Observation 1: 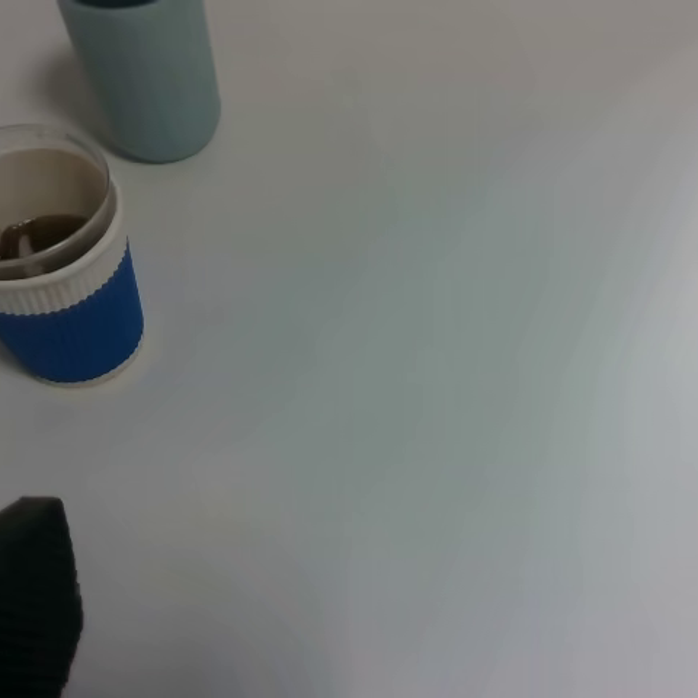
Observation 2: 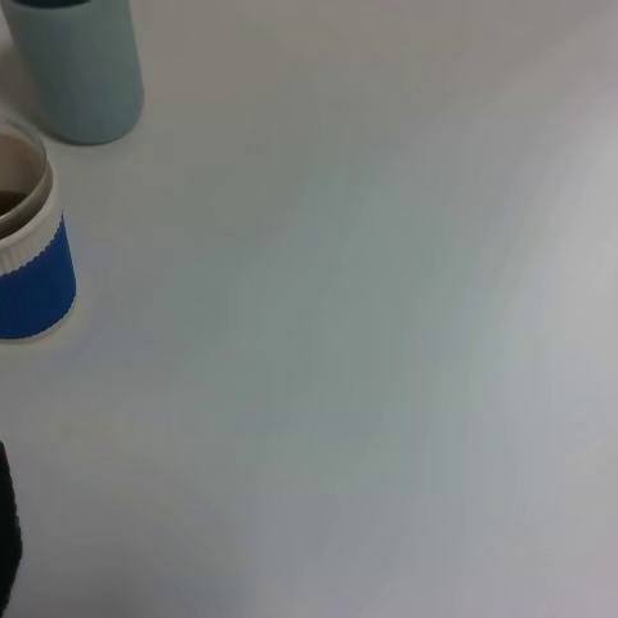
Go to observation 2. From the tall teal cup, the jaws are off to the right as seen in the photo.
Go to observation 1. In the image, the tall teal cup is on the left.
